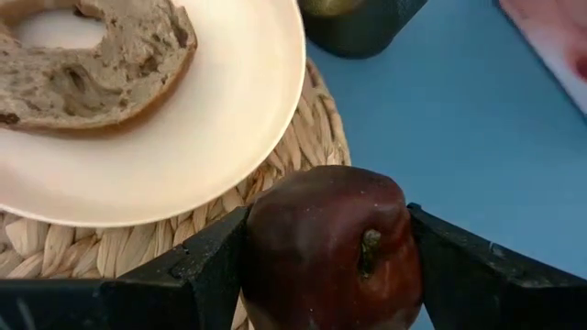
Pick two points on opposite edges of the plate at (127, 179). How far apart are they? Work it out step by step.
Physical size ≈ 15.5 cm
Edge pixels: (34, 218), (301, 23)
Size in the image = √((301 − 34)² + (218 − 23)²) = 331 px
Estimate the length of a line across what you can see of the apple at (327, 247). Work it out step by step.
Physical size ≈ 5.1 cm
Edge pixels: (244, 247), (415, 247)
Size in the image = 415 − 244 = 171 px
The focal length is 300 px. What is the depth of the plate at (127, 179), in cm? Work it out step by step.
Distance = focal length × physical size ÷ size in the image = 300 × 15.5 ÷ 331 = 14.0 cm
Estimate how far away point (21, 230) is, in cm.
13.8
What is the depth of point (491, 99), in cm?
23.0
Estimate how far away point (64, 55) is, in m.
0.13
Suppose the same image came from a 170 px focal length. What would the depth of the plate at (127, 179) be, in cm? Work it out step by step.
Distance = focal length × physical size ÷ size in the image = 170 × 15.5 ÷ 331 = 8.0 cm
